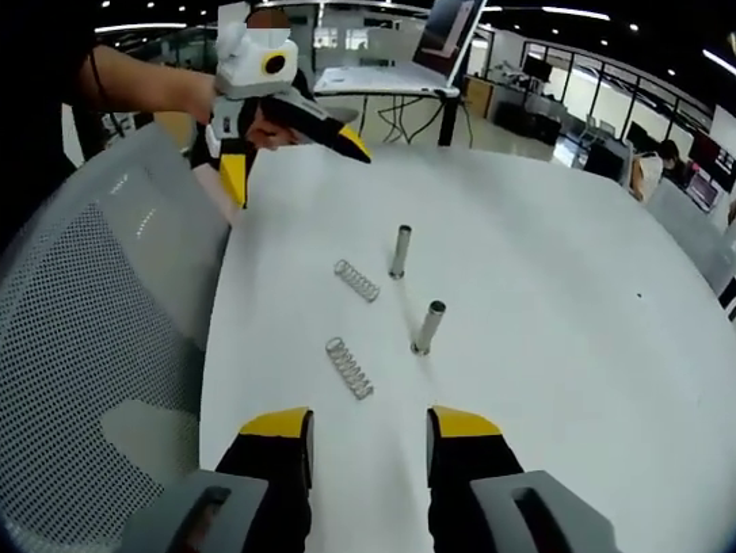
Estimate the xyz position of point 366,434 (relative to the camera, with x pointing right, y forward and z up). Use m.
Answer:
(0.000, 0.180, -0.111)

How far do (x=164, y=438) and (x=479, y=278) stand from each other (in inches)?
13.53

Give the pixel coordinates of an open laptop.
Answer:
(450, 35)

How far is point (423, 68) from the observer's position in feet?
1.798

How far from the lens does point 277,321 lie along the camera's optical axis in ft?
0.794

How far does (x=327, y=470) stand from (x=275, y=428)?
0.109 m

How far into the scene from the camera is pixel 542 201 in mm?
486

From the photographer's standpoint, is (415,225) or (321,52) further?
(321,52)

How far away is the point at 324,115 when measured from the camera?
269 millimetres

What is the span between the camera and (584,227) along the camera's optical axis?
1.464 ft

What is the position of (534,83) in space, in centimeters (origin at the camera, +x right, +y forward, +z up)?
(286.1, 345.4, 332.2)

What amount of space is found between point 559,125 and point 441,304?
536.2cm

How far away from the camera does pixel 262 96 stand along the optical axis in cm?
23.3

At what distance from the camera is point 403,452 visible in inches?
6.77

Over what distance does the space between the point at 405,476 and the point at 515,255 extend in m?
0.300

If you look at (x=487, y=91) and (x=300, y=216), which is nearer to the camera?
(x=300, y=216)

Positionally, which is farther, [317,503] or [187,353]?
[187,353]

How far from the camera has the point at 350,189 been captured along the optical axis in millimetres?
423
